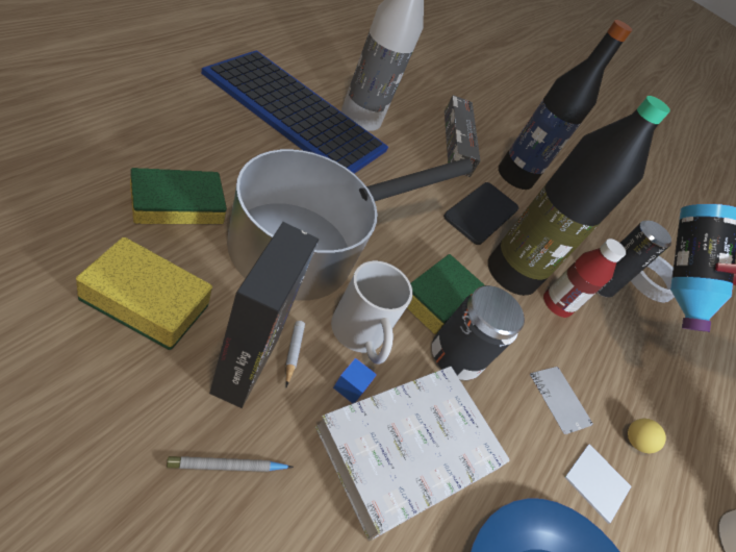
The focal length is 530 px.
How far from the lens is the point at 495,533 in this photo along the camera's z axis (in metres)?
0.530

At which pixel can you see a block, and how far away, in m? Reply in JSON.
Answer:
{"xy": [354, 381], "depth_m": 0.569}

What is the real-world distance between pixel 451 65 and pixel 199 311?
2.941ft

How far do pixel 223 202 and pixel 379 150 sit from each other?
313 millimetres

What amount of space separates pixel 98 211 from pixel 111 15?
17.74 inches

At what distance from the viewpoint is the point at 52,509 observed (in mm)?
434

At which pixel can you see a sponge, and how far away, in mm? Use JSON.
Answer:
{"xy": [144, 293], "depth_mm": 540}

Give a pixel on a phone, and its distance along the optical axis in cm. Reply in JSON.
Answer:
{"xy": [481, 212], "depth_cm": 87.5}

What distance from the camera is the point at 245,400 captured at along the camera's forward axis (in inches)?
20.71

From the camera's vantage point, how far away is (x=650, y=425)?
0.662m

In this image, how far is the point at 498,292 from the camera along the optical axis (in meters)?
0.615

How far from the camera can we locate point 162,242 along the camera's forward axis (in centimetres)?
63.3

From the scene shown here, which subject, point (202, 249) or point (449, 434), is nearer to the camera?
point (449, 434)

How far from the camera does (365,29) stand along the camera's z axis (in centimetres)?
116.8

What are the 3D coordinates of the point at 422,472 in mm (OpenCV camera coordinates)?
(54, 197, 533)

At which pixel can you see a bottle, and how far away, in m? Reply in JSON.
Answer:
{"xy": [576, 199], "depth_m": 0.660}

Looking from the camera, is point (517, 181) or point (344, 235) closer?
point (344, 235)

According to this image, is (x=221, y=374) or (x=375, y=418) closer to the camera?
(x=221, y=374)

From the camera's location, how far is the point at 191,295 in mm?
557

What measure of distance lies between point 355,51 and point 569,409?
2.643 ft

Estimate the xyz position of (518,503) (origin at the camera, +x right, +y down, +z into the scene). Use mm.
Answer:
(157, 236, 552)
